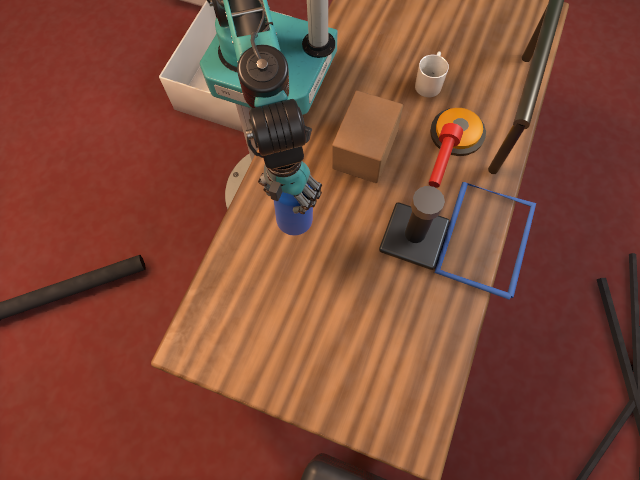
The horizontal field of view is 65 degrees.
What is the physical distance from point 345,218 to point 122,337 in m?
1.17

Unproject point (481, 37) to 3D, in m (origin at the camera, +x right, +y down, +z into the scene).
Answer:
(0.486, -0.609, 1.506)

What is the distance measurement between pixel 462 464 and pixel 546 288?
763 millimetres

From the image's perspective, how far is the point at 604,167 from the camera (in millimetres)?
2214

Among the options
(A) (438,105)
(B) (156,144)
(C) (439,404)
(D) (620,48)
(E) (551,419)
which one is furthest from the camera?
(D) (620,48)

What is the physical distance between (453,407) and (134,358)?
1.31 metres

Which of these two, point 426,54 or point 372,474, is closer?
point 426,54

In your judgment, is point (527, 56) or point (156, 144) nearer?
point (527, 56)

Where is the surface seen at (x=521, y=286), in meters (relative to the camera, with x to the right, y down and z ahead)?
(0.813, 0.188, 2.019)

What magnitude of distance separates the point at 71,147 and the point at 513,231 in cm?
201.1

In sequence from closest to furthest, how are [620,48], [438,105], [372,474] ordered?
[438,105], [372,474], [620,48]

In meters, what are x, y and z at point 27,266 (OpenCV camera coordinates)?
(-1.224, 0.111, 2.094)

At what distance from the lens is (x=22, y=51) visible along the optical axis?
2529 millimetres

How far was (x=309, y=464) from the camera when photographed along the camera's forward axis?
1.09 meters

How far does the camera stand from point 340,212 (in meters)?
1.30

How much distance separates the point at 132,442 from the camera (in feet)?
6.00

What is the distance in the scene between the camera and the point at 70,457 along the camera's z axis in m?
1.81

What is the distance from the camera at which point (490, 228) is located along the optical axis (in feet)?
4.18

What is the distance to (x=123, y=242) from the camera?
212.6cm

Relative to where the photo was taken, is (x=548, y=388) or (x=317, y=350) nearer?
(x=317, y=350)

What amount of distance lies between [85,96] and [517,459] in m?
2.44

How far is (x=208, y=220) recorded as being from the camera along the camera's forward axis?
215.7 centimetres

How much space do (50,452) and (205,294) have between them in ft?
3.68
